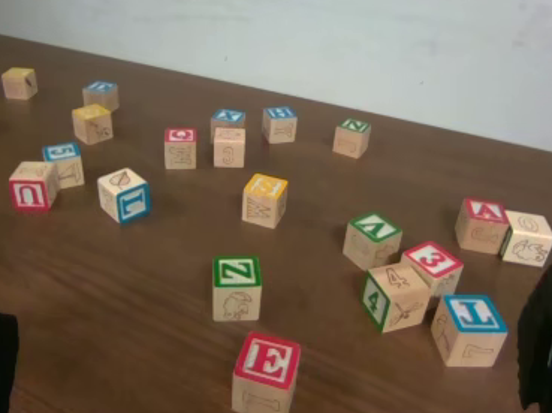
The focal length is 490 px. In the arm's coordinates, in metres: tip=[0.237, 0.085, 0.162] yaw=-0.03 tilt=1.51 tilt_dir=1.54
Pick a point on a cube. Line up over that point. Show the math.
Cube: at (468, 329)
Going straight down, the gripper lands: below the image
Offset right in the image ≈ 0.136 m
Offset up in the image ≈ 0.134 m
Image right, in the arm's axes = (cos(yaw), sin(yaw)) = (cos(-0.03), sin(-0.03)) = (1.000, -0.030)
Image up, in the arm's axes = (-sin(yaw), cos(yaw)) = (0.030, 1.000)
Move = offset right × image right + offset up × image up = 0.136 × (1.000, -0.030) + 0.134 × (0.030, 1.000) = (0.140, 0.130) m
New position = tip + move = (0.237, 0.085) + (0.140, 0.130) = (0.377, 0.215) m
Distance to move = √(0.140² + 0.130²) = 0.191 m
Lined up already (within 0.02 m)? 0.191 ≥ 0.02, so no
